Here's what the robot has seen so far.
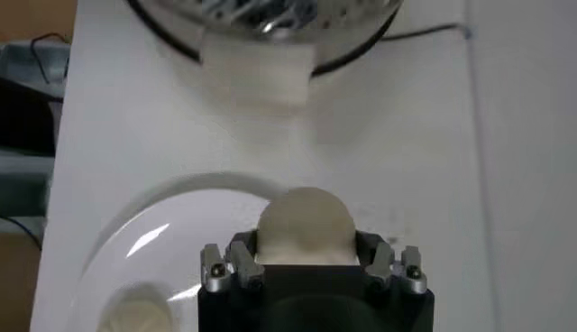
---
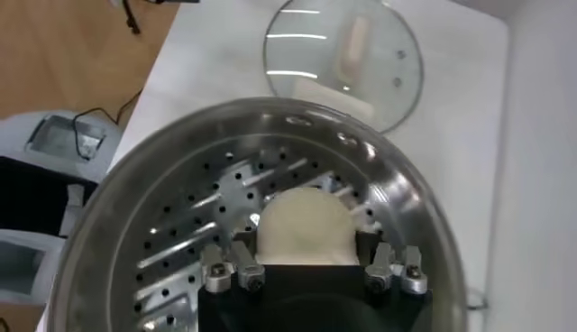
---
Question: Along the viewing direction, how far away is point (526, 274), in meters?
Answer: 0.407 meters

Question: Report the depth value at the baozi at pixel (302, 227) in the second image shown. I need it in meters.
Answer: 0.216 meters

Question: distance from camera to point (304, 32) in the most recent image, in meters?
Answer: 0.513 meters

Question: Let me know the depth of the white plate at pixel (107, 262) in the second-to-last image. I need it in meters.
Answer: 0.342 meters

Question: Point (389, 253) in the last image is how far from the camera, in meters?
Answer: 0.172 meters

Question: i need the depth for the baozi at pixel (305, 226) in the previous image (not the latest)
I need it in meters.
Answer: 0.220 meters

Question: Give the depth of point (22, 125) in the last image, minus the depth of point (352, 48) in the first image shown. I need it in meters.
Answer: 0.657 meters

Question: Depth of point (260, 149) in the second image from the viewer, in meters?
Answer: 0.299 meters

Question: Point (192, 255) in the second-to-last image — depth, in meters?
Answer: 0.371 meters

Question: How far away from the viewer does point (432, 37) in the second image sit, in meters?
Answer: 0.549 meters

